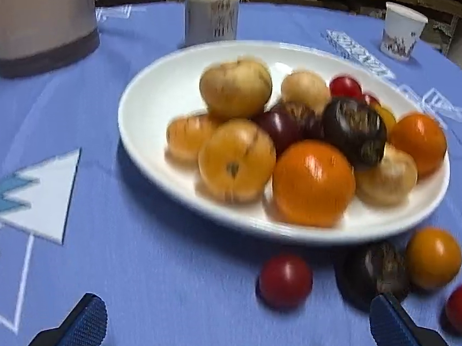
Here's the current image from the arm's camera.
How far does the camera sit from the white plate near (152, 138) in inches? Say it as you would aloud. nine inches
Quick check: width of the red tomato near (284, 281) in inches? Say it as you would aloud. one inch
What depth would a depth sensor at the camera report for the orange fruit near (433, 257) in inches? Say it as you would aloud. six inches
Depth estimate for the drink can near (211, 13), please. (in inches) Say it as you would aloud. thirteen inches
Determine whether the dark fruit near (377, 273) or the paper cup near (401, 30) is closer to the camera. the dark fruit
